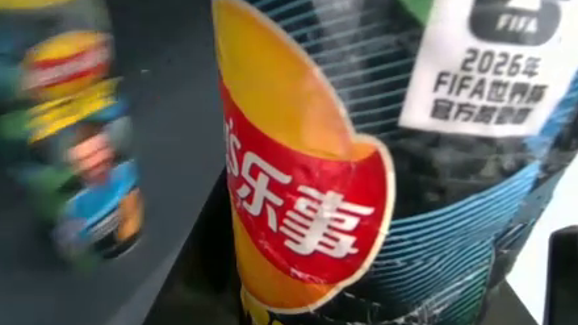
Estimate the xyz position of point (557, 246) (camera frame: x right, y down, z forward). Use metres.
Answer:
(0.311, 0.098, 0.489)

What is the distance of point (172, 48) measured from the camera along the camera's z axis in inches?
20.77

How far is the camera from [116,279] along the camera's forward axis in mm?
319

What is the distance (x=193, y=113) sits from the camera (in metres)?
0.514

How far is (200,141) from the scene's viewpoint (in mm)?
475

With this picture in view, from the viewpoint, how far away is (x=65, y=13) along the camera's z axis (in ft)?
0.733

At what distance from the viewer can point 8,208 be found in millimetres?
362

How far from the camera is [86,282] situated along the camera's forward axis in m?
0.315

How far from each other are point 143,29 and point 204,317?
18.09 inches

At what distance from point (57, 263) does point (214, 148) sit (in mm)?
199

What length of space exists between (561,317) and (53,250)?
48.3cm

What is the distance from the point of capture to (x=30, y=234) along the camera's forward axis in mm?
344

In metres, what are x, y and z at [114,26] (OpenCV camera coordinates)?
(-0.176, -0.136, 0.437)

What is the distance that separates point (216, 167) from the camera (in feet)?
1.436

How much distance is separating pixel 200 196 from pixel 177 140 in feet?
0.330

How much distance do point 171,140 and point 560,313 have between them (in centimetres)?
44.7

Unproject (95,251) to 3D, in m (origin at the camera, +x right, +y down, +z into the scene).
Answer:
(-0.151, 0.070, 0.327)
